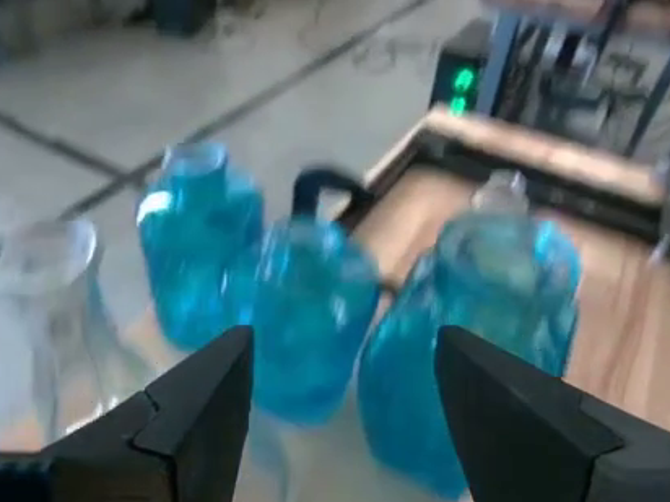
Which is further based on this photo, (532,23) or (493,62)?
(493,62)

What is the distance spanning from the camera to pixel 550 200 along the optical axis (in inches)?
26.63

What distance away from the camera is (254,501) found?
9.00 inches

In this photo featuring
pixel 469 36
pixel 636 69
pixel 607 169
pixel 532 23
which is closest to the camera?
pixel 607 169

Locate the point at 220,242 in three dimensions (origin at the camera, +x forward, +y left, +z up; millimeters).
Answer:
(243, 54, 4)

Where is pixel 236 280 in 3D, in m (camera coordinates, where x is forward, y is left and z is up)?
(0.246, 0.047, -0.014)

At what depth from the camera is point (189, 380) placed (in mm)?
76

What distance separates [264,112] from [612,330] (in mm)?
2384

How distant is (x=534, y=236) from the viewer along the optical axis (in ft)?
0.595

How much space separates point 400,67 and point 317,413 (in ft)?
10.778

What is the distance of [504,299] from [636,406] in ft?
1.249

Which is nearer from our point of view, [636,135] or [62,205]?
[62,205]

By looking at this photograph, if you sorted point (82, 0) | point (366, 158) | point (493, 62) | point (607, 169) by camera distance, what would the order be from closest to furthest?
1. point (607, 169)
2. point (493, 62)
3. point (366, 158)
4. point (82, 0)

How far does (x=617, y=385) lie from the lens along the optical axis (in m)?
0.479

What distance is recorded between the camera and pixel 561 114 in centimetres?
256.0

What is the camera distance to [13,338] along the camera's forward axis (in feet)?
4.834

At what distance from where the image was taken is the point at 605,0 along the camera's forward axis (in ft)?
4.844

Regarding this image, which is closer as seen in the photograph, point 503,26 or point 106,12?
point 503,26

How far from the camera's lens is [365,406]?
0.212 m

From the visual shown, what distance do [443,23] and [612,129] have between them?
70.73 inches

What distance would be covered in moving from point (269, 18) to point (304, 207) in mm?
3542

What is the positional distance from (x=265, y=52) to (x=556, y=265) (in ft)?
11.143

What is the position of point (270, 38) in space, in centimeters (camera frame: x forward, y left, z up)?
(348.8, 43.0, 141.3)
